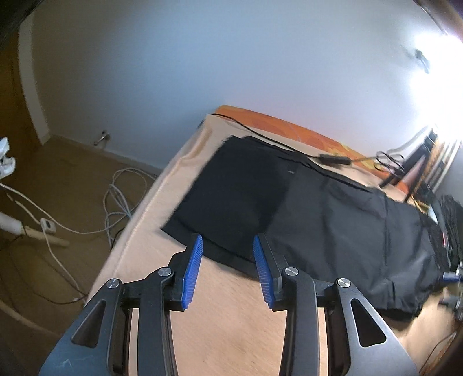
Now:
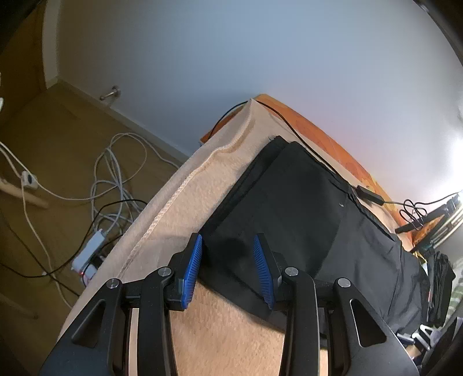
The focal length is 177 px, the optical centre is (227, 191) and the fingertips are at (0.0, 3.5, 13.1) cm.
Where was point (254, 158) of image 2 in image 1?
[211, 157]
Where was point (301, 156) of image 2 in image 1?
[252, 145]
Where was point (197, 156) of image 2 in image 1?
[169, 167]
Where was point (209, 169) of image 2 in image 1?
[178, 173]
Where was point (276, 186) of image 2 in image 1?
[228, 172]
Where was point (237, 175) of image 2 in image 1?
[198, 171]
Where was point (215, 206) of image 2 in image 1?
[184, 195]
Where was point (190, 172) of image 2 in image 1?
[164, 178]
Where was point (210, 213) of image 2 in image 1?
[181, 200]
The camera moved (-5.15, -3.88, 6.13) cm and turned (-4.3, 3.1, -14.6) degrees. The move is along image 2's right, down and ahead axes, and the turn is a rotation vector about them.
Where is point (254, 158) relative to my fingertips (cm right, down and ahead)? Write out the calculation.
Match in image 1: (211, 157)
Lens distortion: small
Without the rotation = (211, 157) rotated by (4.3, -3.1, 14.6) degrees = (212, 139)
Disparity in x = 212 - 254 = -42 px
Pixels from centre = 212 - 227 = -15 px
Depth = (focal length * move right - pixels from centre * move ahead) / disparity = (177 * (-5.15) - (-15) * 6.13) / (-42) = (-911.55 - (-91.95)) / (-42) = -819.6 / (-42) = 19.5 cm
Right of the camera = (x - centre x) * depth / focal length = (254 - 227) * 19.5 / 177 = 3.0 cm
Down from the camera = (y - centre y) * depth / focal length = (158 - 191) * 19.5 / 177 = -3.6 cm
From the fingertips = (right, down, depth) - fingertips = (3.0, -3.6, 19.5) - (0.0, 3.5, 13.1) = (3.0, -7.1, 6.4) cm
Between the fingers? no
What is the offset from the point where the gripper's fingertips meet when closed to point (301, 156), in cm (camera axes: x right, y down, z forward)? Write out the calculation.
Match in image 1: (252, 145)
Lens distortion: too large to triangulate
Depth by eye ~ 21.7 cm
Right of the camera ~ 9.9 cm
Down from the camera ~ -4.7 cm
From the fingertips = (right, down, depth) - fingertips = (9.9, -4.7, 21.7) - (0.0, 3.5, 13.1) = (9.9, -8.2, 8.6) cm
Between the fingers? no
